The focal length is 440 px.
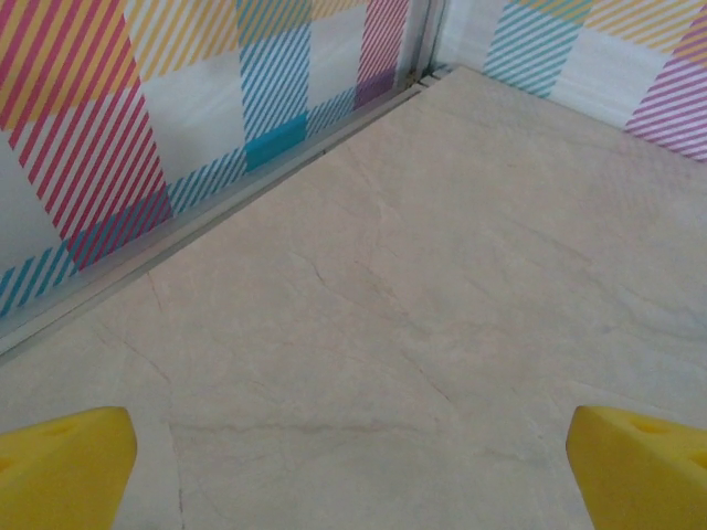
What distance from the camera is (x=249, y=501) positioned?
19.7cm

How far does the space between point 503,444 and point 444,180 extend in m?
0.223

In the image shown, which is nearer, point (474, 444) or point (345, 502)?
point (345, 502)

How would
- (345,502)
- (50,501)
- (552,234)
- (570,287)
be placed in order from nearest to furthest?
(50,501)
(345,502)
(570,287)
(552,234)

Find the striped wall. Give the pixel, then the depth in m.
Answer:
[133, 144], 0.305 m

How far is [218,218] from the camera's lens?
335 millimetres

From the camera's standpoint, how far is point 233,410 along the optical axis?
0.223 metres

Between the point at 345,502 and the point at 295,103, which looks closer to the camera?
the point at 345,502

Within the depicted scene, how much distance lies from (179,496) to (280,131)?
33.9 centimetres

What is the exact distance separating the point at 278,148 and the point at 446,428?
0.325 meters

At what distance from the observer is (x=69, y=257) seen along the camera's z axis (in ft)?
1.023

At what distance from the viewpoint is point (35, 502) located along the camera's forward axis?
0.227ft

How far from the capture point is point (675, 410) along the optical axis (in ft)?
0.821

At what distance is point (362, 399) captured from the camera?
0.235 metres

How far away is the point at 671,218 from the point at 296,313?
0.337m

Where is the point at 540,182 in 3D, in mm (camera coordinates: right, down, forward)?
(173, -75, 386)

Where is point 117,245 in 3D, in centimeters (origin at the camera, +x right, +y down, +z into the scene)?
(-18.2, -1.7, 34.2)

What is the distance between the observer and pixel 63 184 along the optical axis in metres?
0.280
